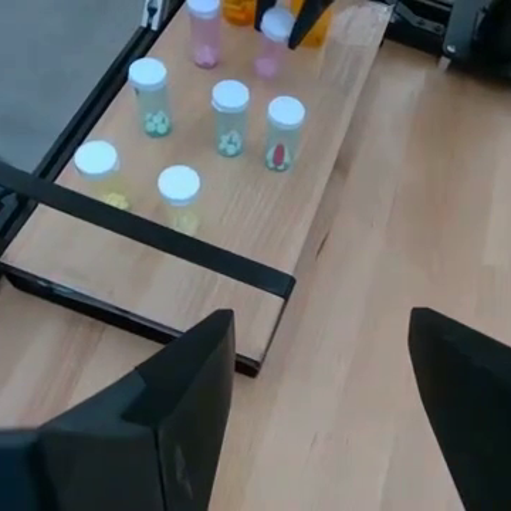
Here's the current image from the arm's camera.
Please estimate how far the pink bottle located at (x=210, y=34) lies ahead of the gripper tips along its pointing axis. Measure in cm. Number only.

33.8

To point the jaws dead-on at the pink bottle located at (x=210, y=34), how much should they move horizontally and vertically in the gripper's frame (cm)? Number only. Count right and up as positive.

-7.7, 9.3

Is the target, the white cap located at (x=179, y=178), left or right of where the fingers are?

left

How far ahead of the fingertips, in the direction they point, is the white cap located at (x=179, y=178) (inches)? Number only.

7.9

